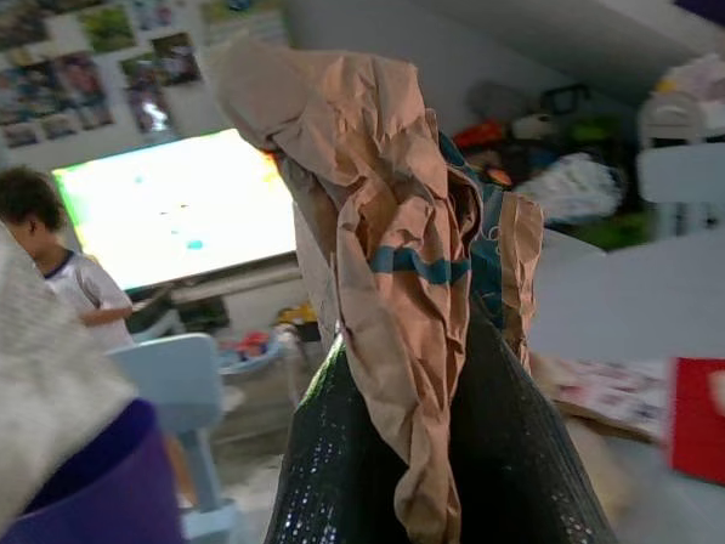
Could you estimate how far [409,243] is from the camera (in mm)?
68

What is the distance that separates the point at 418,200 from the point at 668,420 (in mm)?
320

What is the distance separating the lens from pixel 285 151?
0.083m

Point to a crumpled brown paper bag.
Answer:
(390, 230)

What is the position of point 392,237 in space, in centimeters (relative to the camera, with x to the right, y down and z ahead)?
(0.4, -0.5, 6.8)

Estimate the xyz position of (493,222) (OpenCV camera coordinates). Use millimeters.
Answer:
(27, -10, 103)

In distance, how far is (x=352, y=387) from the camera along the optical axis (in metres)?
0.063

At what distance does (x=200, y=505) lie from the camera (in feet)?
3.186

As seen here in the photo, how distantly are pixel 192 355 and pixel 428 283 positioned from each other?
3.148 ft

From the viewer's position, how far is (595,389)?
35.9cm

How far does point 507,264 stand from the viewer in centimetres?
10.0

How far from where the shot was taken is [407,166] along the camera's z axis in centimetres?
7.9

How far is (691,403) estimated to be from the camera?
0.320 meters
